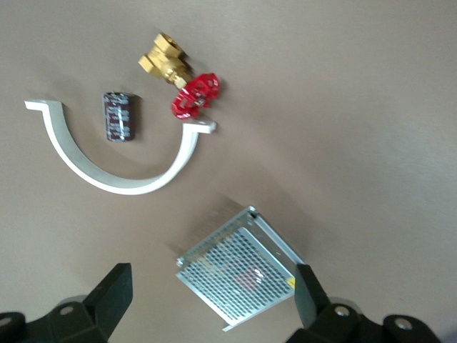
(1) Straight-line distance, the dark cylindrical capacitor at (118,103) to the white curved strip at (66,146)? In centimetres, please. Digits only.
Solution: 9.1
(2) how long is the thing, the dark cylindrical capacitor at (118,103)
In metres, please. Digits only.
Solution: 0.047
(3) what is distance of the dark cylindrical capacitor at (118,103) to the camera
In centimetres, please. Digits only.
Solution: 26.7
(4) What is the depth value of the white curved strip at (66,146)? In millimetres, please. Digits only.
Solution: 305
